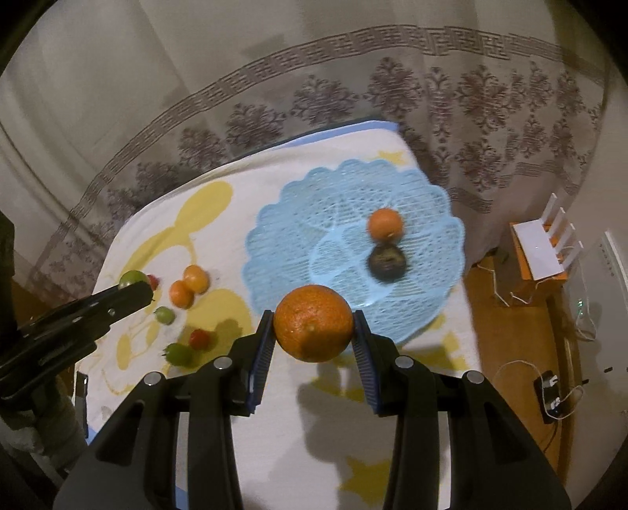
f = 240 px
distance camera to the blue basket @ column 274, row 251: 269 millimeters
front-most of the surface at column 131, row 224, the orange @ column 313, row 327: the orange @ column 313, row 327
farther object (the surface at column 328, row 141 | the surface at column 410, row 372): the surface at column 328, row 141
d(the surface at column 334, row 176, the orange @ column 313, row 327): 221 millimeters
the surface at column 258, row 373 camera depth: 80 millimeters
